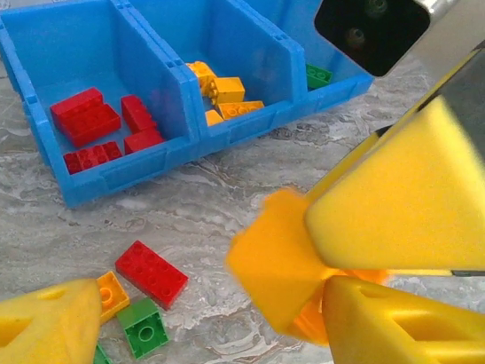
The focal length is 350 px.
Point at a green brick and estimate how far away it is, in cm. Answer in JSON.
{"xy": [141, 320], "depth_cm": 28.2}
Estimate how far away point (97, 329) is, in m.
0.092
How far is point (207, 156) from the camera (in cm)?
44.6
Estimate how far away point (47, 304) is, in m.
0.074
